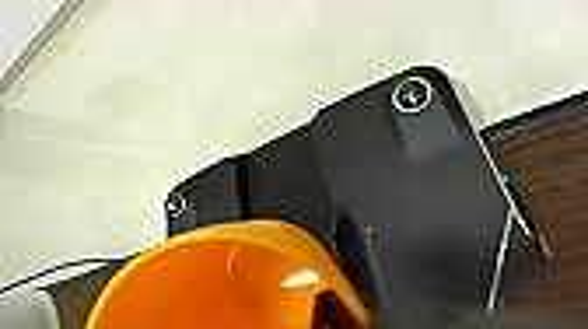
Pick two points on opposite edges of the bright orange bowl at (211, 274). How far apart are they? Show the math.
True span: about 9.4 cm
Opposite edges: (117, 274), (341, 274)
Span in the image = 341 - 117 = 224 px
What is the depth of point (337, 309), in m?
0.11
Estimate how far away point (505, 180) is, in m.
0.39
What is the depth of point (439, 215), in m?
0.41
